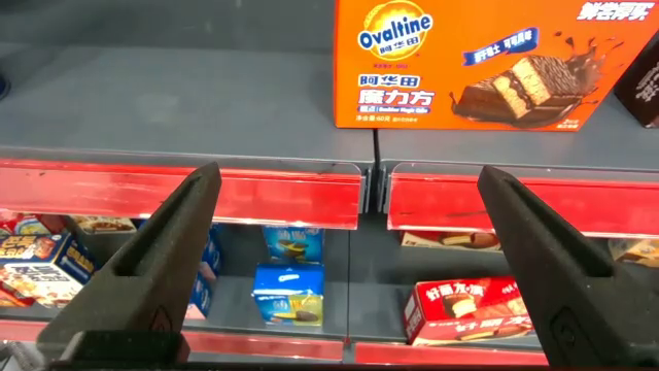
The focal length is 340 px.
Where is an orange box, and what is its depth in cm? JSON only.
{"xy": [484, 62], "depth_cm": 20.5}
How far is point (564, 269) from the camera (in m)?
0.08
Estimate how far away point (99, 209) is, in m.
0.25
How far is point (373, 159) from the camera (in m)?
0.23
